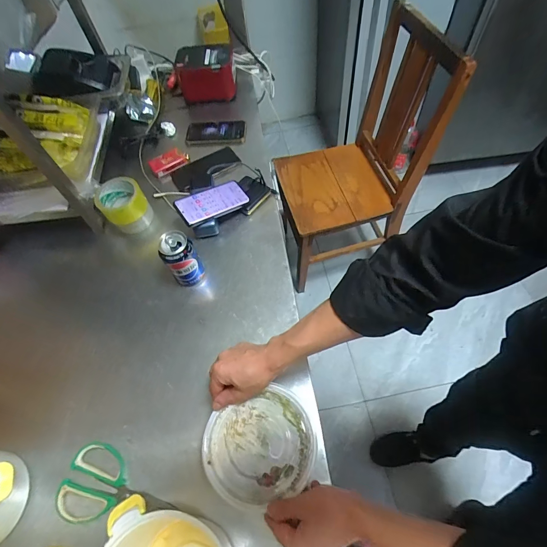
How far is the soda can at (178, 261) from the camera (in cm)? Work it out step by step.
Edges: (164, 233), (199, 282)
Actual size across the view ≈ 12.0 cm
Size in pixels = √((199 − 164)² + (282 − 233)²) = 60 px
Focal length ≈ 340 px
Distance = focal length × actual size / size in pixels = 340 × 12.0 / 60 = 68.0 cm
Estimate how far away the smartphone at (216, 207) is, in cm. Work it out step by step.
Edges: (180, 215), (244, 191)
Actual size across the view ≈ 15.3 cm
Size in pixels = √((244 − 180)² + (215 − 191)²) = 68 px
Distance = focal length × actual size / size in pixels = 340 × 15.3 / 68 = 76.5 cm
